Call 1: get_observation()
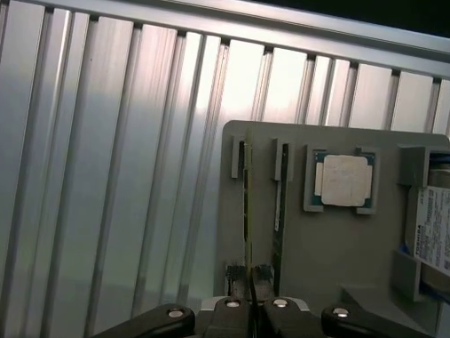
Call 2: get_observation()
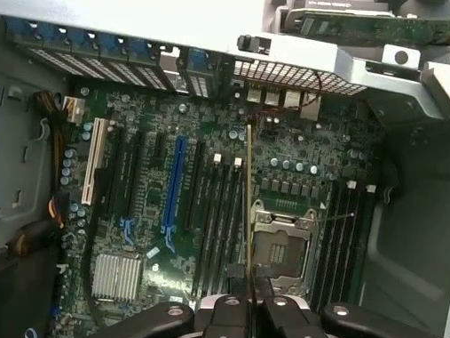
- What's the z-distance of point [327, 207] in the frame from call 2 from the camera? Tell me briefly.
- The depth is 362 millimeters.
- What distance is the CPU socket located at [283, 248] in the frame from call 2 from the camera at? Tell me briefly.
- 360 millimeters or so.
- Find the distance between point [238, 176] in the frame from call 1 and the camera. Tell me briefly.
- Point [238, 176] in the frame from call 1 sits about 305 millimeters away.
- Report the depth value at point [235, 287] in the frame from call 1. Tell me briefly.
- That's 132 millimeters.
